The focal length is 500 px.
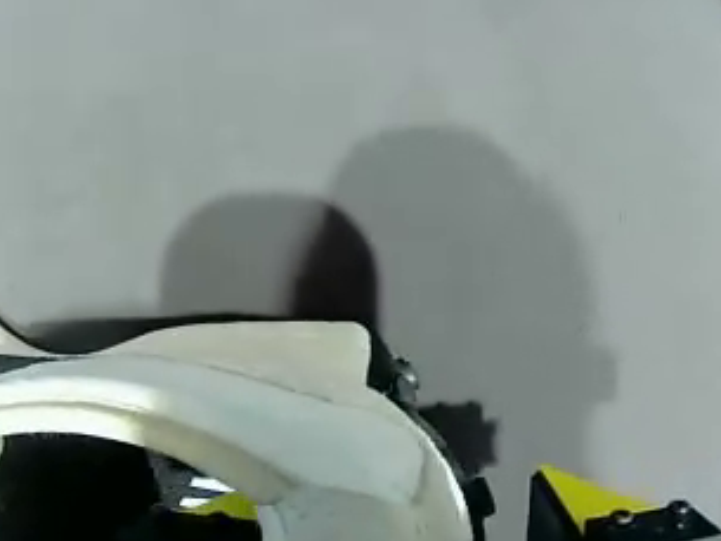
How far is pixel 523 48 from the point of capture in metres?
0.168

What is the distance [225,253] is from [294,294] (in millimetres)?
26

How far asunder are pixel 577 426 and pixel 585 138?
4.22 inches

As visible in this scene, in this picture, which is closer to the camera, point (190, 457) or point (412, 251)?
point (190, 457)

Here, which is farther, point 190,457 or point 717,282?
point 717,282

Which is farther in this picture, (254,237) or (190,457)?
(254,237)

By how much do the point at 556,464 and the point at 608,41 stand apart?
16.8 cm

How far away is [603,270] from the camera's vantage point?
166 mm

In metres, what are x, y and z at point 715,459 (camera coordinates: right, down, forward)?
(0.152, 0.082, 0.166)

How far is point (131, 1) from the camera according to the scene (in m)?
0.161

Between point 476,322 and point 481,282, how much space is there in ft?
0.045

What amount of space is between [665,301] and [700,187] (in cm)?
5.2

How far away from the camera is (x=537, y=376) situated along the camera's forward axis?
0.538ft

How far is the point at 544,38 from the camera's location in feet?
0.552

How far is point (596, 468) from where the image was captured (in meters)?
0.164

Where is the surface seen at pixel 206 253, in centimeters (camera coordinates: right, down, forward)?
(-5.1, -0.6, 16.0)

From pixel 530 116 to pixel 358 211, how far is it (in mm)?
71

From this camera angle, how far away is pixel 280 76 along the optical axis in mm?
163

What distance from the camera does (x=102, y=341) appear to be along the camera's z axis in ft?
0.518

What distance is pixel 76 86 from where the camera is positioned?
0.160 metres

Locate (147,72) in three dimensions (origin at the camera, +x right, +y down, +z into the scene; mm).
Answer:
(-79, -72, 161)
